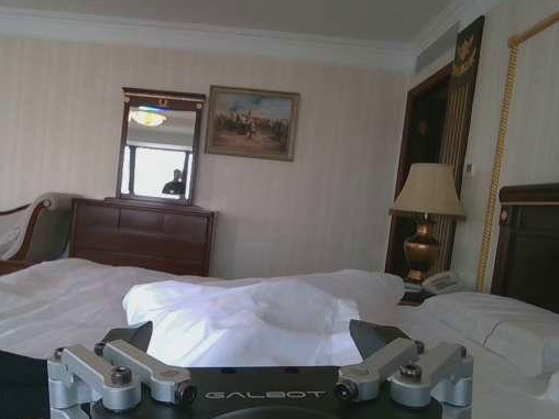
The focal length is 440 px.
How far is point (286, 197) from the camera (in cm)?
384.9
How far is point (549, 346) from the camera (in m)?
1.245
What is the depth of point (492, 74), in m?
2.409
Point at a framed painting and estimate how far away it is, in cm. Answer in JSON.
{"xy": [252, 122], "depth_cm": 380.9}
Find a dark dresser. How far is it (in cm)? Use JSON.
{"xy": [120, 232], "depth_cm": 344.7}
